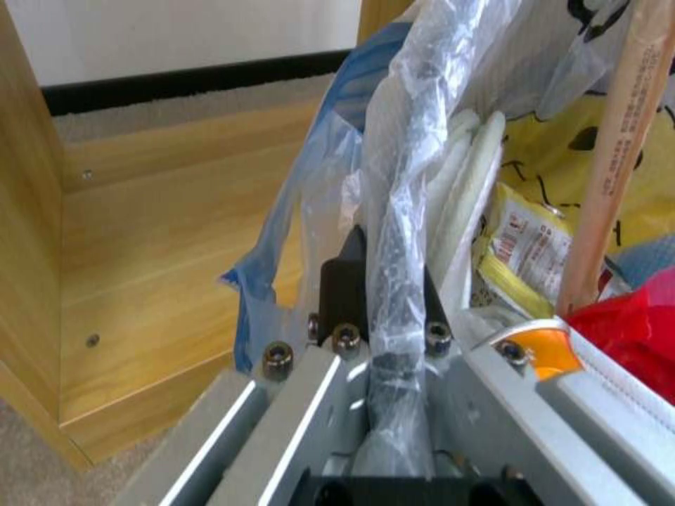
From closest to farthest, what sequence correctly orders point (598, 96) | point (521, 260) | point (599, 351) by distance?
point (599, 351), point (598, 96), point (521, 260)

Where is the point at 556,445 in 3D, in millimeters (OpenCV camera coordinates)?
(42, 28, 65)

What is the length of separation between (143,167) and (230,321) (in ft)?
0.878

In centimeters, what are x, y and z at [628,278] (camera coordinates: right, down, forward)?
(14.8, 0.9, 17.2)

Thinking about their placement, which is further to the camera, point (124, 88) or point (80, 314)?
point (124, 88)

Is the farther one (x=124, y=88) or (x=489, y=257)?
(x=124, y=88)

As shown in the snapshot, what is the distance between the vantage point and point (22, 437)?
409 mm

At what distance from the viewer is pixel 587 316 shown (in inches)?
6.03

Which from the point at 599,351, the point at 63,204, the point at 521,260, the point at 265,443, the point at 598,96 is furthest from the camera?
the point at 63,204

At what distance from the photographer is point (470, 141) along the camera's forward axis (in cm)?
16.4

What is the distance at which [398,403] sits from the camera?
93 millimetres

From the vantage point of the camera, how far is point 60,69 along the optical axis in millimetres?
687

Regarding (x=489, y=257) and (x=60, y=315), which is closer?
(x=489, y=257)

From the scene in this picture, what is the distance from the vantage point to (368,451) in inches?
3.58

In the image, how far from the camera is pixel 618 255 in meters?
0.176

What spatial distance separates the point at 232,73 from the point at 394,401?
87.8cm

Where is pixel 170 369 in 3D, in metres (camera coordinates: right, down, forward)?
(-0.184, 0.096, 0.380)

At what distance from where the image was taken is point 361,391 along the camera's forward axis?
97 millimetres

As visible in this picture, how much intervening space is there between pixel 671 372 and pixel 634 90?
0.079m

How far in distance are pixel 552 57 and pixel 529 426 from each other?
13.8 cm

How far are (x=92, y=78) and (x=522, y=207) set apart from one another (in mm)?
856

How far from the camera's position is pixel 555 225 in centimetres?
18.5
